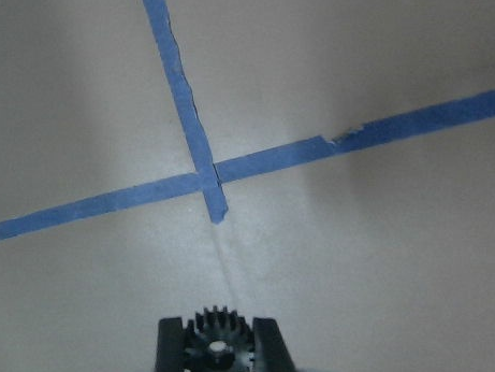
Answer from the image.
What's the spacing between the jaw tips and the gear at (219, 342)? 0.1 inches
